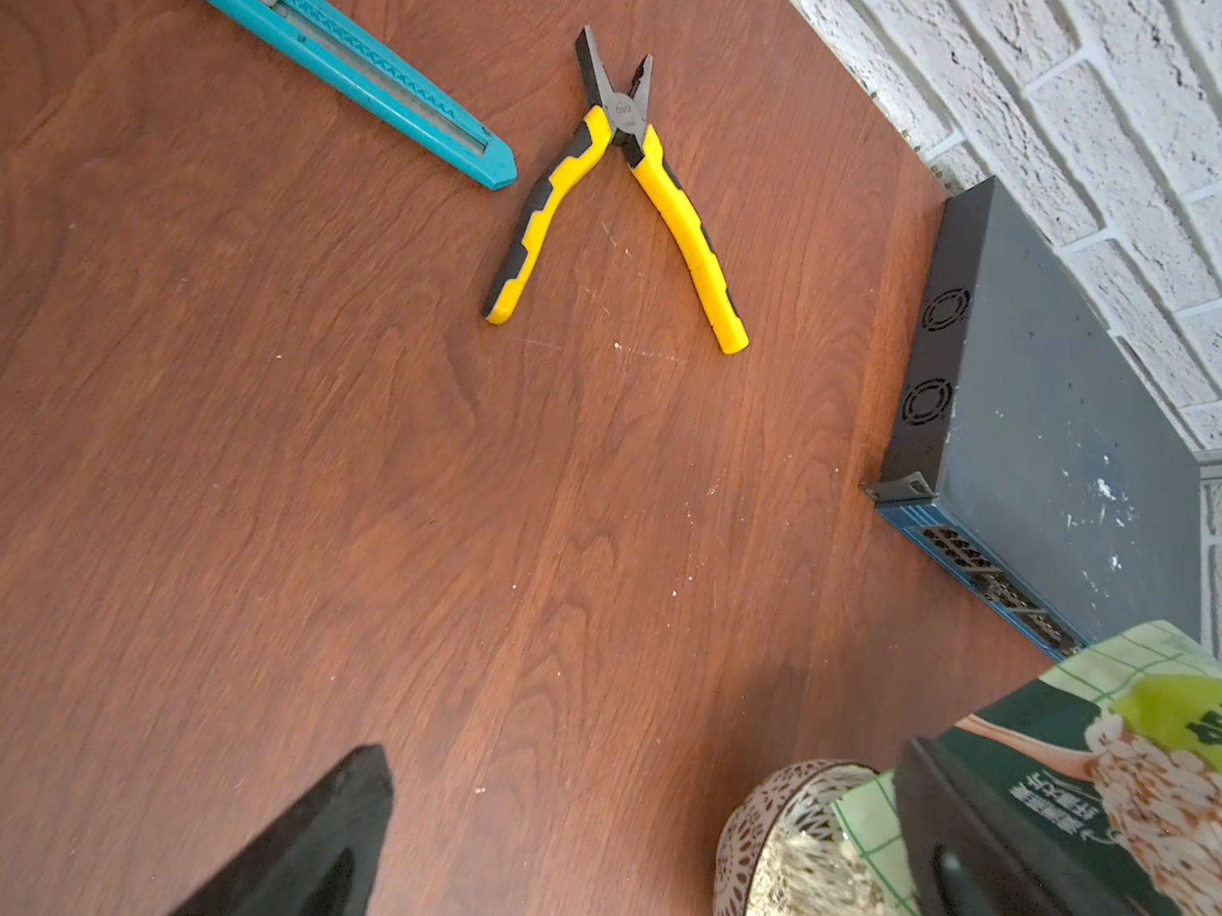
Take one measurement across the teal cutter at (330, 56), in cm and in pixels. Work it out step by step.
Real size ≈ 2.7 cm
Edges: (317, 75), (354, 23)
Size in the image = √((354 - 317)² + (75 - 23)²) = 64 px
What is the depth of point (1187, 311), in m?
0.553
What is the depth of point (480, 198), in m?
0.258
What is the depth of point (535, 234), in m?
0.254
